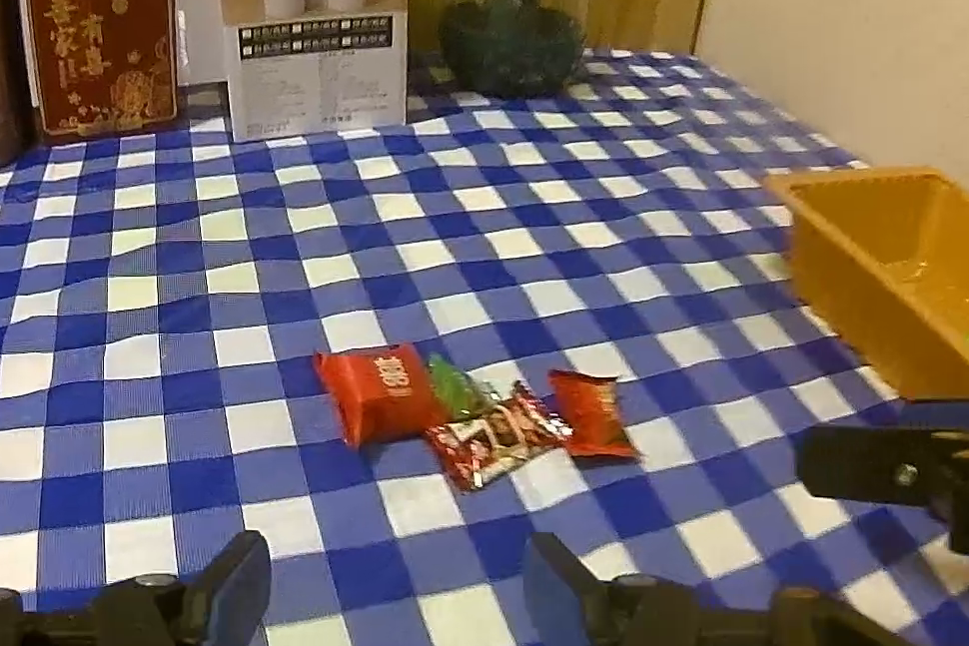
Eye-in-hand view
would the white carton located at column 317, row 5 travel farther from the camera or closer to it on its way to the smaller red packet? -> closer
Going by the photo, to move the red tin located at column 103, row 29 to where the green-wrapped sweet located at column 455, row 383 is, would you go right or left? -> right
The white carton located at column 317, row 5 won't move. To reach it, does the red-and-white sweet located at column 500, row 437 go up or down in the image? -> up
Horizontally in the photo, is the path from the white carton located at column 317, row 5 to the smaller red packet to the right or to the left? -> right
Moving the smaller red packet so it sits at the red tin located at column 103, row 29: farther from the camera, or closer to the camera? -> farther
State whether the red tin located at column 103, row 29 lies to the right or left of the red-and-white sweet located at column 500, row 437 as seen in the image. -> left
